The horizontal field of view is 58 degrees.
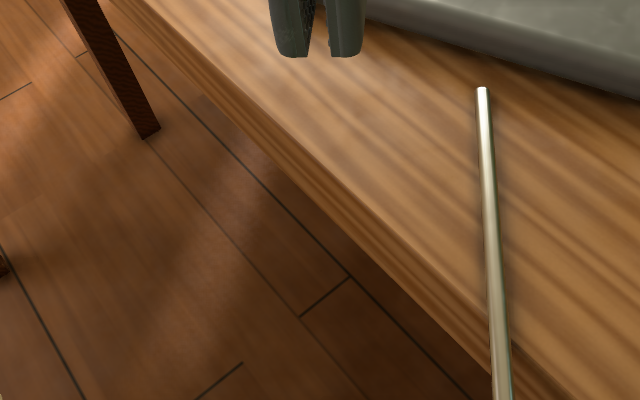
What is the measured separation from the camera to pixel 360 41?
191mm

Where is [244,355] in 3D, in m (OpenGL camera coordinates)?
(-0.139, -0.286, -1.054)

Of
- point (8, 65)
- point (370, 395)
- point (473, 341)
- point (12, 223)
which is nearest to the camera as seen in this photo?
point (473, 341)

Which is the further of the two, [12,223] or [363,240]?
[12,223]

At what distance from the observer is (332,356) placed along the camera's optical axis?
3.400ft

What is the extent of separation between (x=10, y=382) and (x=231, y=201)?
54.2 cm

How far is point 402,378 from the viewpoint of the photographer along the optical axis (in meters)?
1.002

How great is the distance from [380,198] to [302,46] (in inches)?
5.96

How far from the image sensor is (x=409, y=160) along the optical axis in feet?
1.125

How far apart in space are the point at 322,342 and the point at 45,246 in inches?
25.27

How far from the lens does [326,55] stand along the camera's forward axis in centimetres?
40.0

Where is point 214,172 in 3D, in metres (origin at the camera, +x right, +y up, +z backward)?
(-0.239, 0.062, -1.298)

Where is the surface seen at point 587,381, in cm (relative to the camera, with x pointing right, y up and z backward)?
(12.3, -8.3, -26.3)

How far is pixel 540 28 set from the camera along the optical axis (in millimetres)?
354

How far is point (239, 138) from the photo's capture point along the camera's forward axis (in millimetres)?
1347

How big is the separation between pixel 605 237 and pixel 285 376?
809mm

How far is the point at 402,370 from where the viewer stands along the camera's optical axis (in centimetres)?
101.0

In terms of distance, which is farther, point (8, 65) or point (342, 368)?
point (8, 65)

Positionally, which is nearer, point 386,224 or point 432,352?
point 386,224

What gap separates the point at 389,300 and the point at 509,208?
790 millimetres

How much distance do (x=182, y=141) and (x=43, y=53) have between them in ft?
1.857

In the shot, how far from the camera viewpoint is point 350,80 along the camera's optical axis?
385mm

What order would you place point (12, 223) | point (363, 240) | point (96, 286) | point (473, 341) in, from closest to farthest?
1. point (473, 341)
2. point (363, 240)
3. point (96, 286)
4. point (12, 223)
